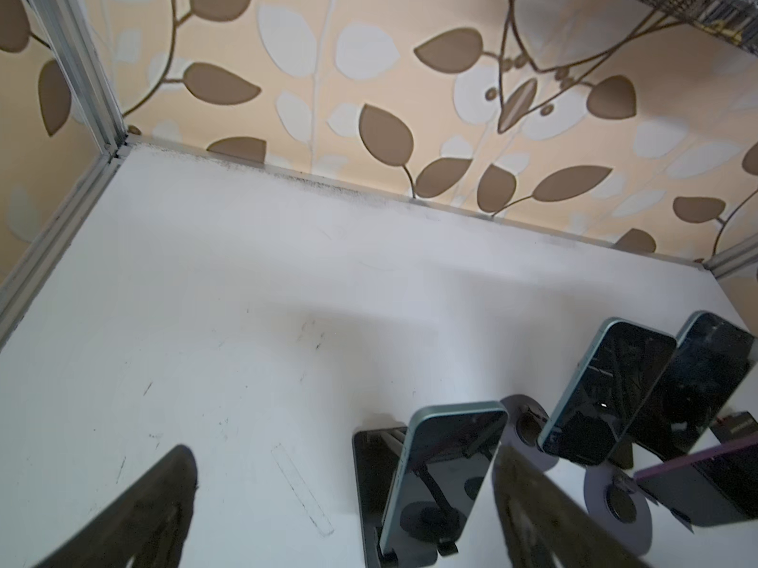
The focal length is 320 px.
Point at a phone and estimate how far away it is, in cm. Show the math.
Location: (619, 370)
Opposite edges: (566, 458), (644, 327)
Apparent size = √((644 − 566)² + (458 − 327)²) = 152 px
Physical size ≈ 14.5 cm
Depth = focal length × physical size ÷ apparent size = 320 × 14.5 ÷ 152 = 30.5 cm
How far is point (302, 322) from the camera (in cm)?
40.1
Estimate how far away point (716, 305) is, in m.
0.604
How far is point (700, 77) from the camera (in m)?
0.424
